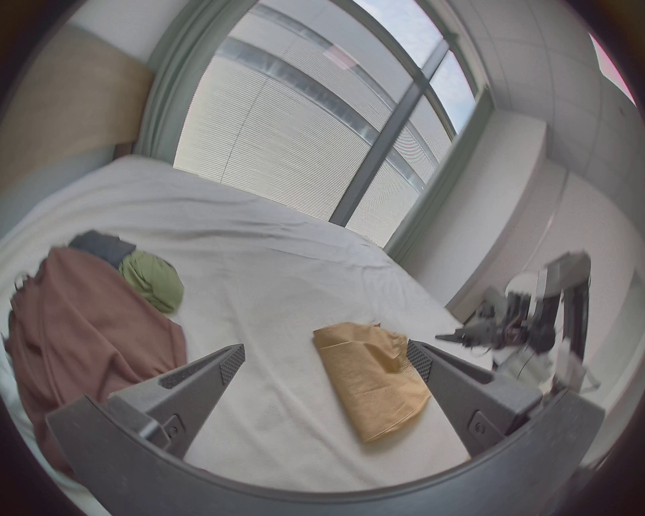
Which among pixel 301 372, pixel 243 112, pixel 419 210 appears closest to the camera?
pixel 301 372

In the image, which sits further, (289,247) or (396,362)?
(289,247)

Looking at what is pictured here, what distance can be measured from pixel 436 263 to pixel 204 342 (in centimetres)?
217.3

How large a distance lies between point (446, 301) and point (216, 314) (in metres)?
2.145

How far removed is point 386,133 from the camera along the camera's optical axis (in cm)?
124.7

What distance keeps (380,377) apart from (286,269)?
0.370 m

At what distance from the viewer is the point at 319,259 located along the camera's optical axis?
679 mm

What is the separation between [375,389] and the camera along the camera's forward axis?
0.794 ft

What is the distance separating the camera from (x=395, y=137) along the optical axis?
1.212 m

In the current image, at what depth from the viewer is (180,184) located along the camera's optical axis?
23.15 inches

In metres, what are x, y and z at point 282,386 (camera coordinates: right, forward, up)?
(-0.063, 0.232, -0.200)

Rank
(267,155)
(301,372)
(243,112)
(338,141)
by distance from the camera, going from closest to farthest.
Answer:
(301,372) < (243,112) < (267,155) < (338,141)

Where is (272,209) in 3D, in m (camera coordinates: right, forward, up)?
(-0.284, 0.942, 0.279)

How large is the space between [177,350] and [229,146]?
45.52 inches

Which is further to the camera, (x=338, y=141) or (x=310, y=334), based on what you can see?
(x=338, y=141)

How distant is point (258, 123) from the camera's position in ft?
2.927

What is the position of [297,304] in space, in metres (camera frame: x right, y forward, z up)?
(-0.061, 0.410, -0.111)

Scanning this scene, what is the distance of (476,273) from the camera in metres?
1.546

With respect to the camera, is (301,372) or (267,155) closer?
(301,372)

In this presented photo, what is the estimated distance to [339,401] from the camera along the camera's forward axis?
24.8 cm

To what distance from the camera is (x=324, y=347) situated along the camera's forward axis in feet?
1.044

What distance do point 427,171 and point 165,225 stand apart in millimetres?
2168

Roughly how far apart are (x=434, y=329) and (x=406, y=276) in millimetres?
603
